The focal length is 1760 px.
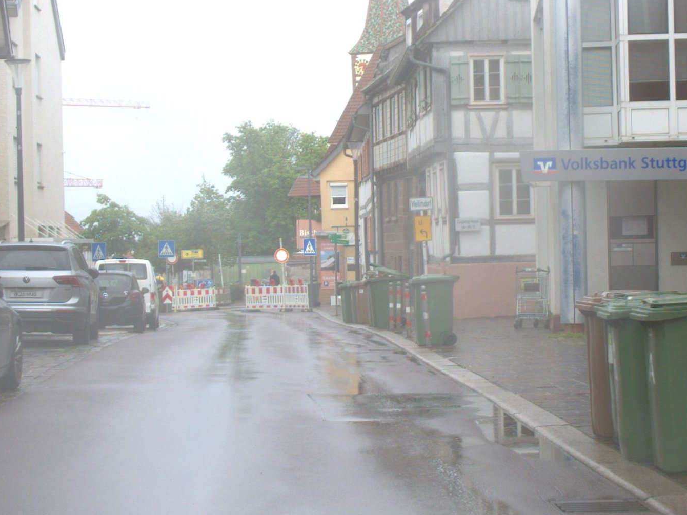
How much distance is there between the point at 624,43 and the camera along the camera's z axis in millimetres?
28392

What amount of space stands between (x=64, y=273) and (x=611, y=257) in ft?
30.7

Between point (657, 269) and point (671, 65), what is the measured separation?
12.5ft

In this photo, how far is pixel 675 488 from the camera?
10.5 metres

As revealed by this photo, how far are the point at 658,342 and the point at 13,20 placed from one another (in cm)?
3772

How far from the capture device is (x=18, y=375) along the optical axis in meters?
17.3

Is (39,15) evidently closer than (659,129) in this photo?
No

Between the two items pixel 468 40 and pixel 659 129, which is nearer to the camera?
pixel 659 129

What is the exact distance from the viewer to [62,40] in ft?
190

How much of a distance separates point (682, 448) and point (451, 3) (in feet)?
132

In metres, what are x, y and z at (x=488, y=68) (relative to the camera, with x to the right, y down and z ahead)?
(3.50, -4.54, 42.58)

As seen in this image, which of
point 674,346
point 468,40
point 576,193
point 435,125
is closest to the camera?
point 674,346

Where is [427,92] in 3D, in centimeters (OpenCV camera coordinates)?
(239, -468, 5026)

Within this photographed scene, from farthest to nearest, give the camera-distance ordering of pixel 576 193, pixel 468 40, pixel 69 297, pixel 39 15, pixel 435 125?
pixel 39 15 → pixel 435 125 → pixel 468 40 → pixel 576 193 → pixel 69 297

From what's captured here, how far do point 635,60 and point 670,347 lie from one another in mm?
17819

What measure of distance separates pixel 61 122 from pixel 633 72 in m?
31.9

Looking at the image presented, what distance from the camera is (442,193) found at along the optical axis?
159ft

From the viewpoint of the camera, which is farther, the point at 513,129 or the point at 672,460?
the point at 513,129

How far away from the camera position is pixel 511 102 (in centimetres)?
4255

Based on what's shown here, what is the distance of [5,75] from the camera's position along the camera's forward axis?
1840 inches

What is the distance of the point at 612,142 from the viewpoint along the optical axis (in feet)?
93.5

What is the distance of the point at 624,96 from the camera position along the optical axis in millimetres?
28514

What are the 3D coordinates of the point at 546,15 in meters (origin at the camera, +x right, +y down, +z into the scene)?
(4.28, -5.07, 37.19)
